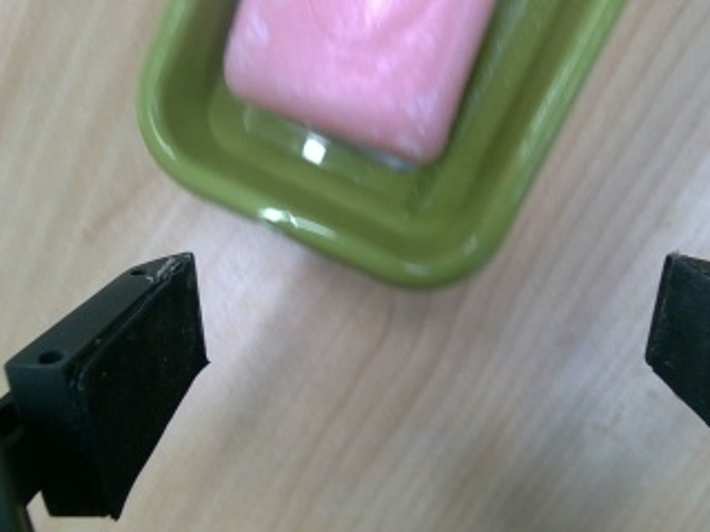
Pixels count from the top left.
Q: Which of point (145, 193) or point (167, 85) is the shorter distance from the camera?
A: Point (167, 85)
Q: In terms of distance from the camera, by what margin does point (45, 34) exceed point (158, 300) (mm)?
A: 72 mm
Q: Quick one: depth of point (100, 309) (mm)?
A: 72 mm
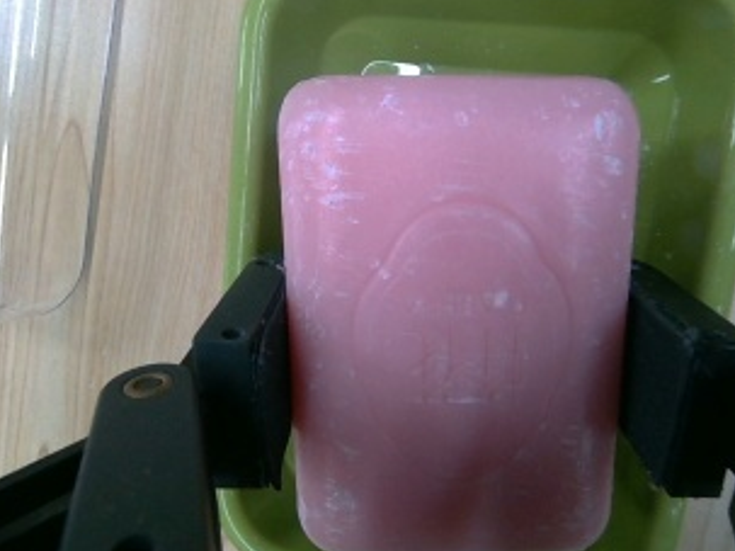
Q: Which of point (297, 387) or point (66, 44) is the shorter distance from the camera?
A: Point (297, 387)
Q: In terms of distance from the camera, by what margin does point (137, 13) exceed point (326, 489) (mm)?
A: 67 mm
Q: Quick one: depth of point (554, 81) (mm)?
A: 66 mm
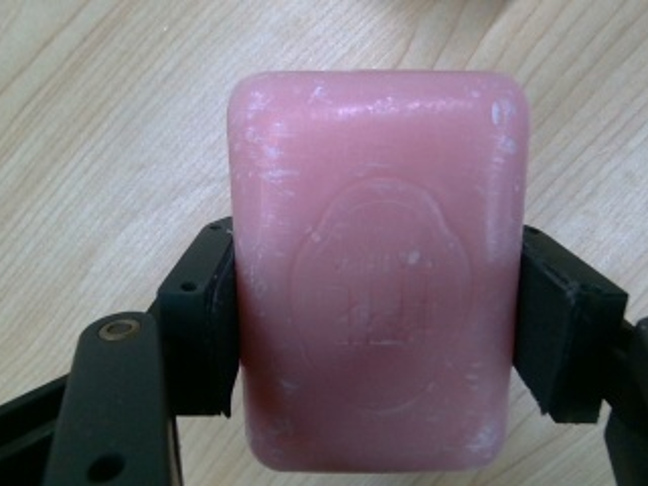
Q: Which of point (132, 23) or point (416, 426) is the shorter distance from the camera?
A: Point (416, 426)
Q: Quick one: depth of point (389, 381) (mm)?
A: 72 mm
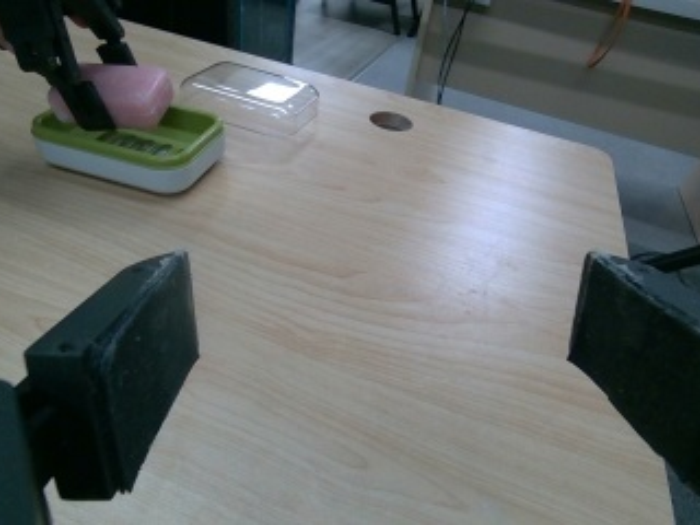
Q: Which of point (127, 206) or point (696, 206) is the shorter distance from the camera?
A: Point (127, 206)
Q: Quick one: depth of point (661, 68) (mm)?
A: 1285 mm
